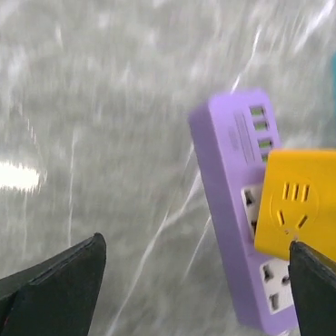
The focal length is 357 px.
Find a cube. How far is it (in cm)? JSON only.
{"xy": [334, 207], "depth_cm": 16.1}
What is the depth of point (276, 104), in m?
0.281
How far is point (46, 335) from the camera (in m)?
0.098
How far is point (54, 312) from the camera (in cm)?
10.3
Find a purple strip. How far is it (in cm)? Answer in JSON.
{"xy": [230, 213], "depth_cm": 22.6}
